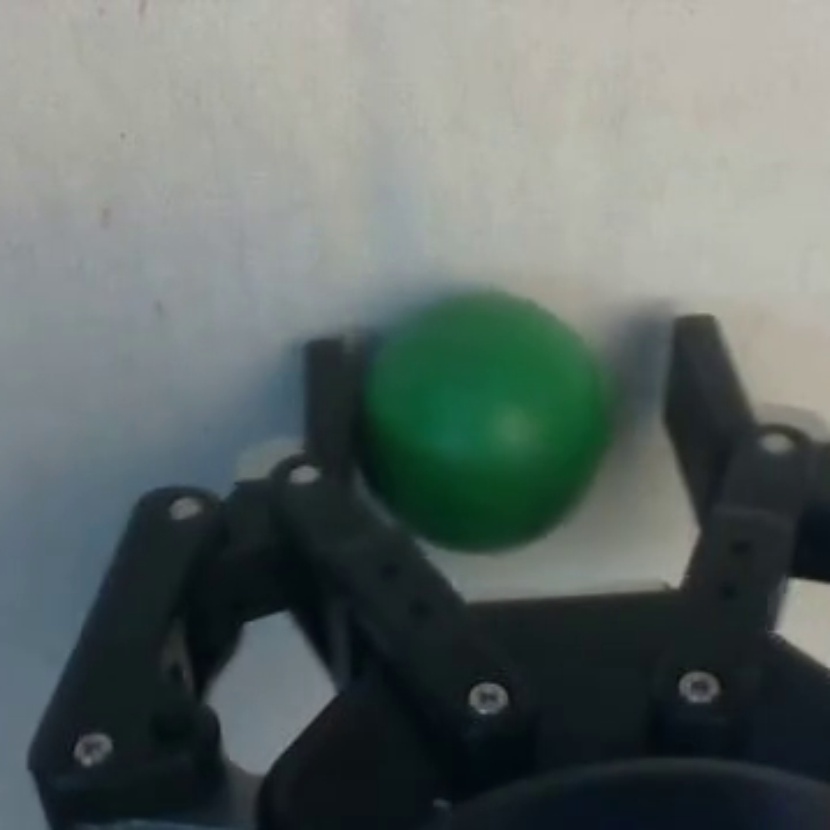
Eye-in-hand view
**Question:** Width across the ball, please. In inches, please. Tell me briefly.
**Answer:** 1.7 inches wide.

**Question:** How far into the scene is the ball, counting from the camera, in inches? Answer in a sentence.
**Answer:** The ball sits about 9.0 inches away.

